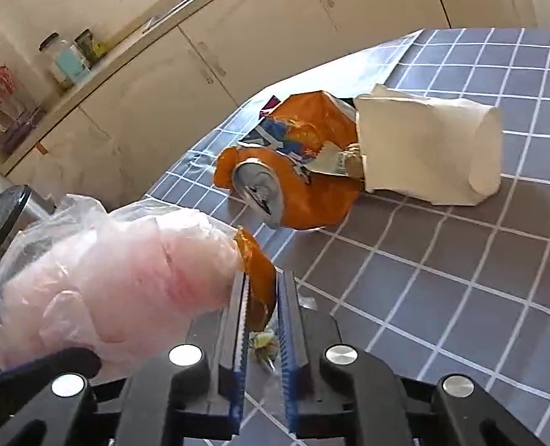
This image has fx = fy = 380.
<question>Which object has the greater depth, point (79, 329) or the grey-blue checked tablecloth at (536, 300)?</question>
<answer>The grey-blue checked tablecloth at (536, 300)</answer>
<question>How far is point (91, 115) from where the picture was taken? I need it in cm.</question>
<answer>~114.4 centimetres</answer>
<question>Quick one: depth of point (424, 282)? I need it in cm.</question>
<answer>~19.6 centimetres</answer>
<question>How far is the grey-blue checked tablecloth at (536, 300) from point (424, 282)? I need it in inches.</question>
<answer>~2.5 inches</answer>
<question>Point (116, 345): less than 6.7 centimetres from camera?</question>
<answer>No</answer>
